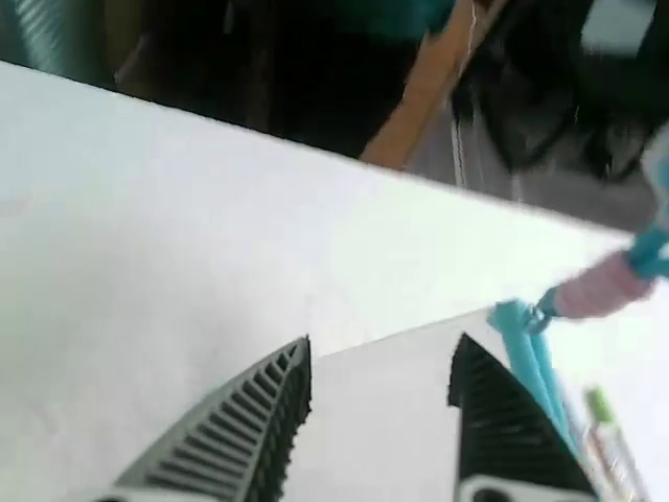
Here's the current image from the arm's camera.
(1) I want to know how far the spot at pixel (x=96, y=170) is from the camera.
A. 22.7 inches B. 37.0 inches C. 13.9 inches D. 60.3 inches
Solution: C
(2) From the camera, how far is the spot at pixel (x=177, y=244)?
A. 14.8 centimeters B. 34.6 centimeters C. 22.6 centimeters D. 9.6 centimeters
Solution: B
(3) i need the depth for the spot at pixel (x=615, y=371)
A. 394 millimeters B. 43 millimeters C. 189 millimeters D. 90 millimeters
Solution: A
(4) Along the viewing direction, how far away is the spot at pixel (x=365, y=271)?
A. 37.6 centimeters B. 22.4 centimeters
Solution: A
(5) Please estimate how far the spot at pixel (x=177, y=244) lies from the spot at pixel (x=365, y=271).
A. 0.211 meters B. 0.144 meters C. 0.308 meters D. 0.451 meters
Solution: B
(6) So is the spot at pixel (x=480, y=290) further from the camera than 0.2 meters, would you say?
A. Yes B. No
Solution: A
